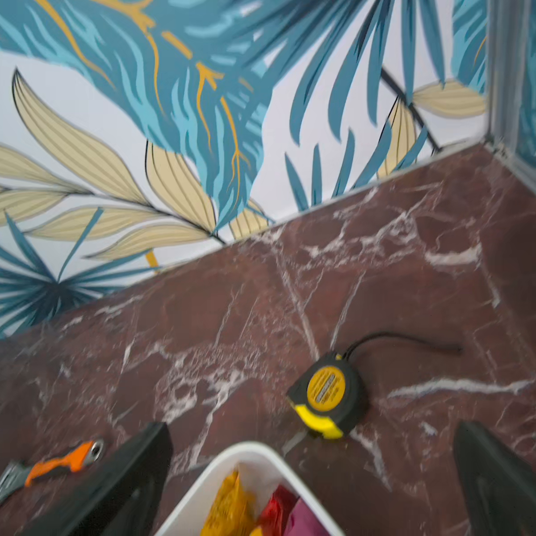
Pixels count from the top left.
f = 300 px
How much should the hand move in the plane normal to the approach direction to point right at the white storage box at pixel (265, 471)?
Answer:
4.0 centimeters left and 17.8 centimeters down
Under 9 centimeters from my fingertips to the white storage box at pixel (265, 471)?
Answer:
nope
